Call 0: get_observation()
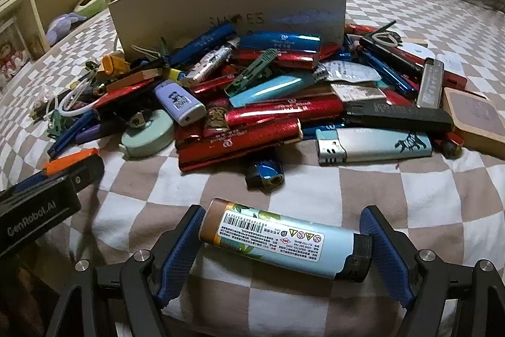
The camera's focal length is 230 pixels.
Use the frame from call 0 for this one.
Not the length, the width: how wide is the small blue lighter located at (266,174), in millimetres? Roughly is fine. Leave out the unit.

22

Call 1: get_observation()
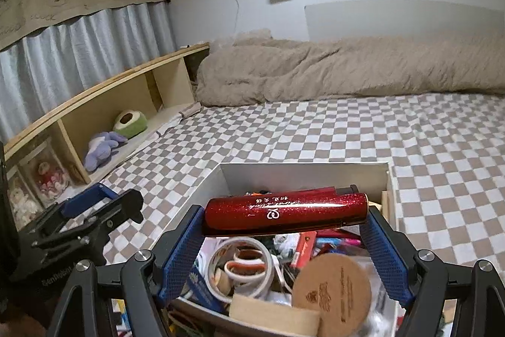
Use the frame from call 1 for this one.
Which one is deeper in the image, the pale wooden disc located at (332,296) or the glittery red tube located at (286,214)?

pale wooden disc

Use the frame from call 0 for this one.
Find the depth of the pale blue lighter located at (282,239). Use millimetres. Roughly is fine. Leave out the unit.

96

